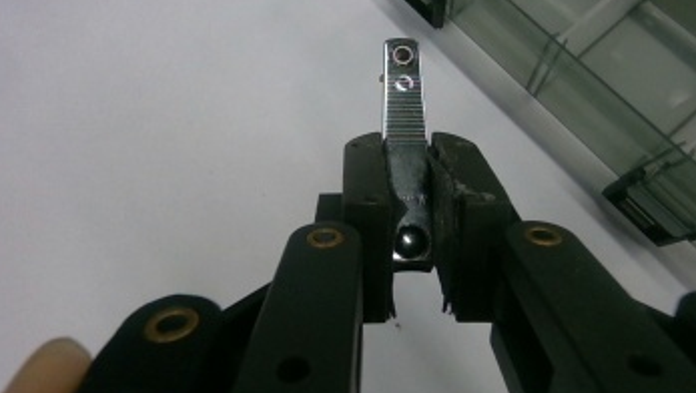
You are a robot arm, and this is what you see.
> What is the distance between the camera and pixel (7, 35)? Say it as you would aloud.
nine inches
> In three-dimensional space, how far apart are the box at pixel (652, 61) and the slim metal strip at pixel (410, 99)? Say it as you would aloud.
five inches
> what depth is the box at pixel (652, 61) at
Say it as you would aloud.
six inches
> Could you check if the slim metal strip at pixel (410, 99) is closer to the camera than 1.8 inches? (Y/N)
N
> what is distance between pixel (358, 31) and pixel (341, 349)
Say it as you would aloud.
six inches
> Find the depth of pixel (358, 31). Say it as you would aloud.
seven inches
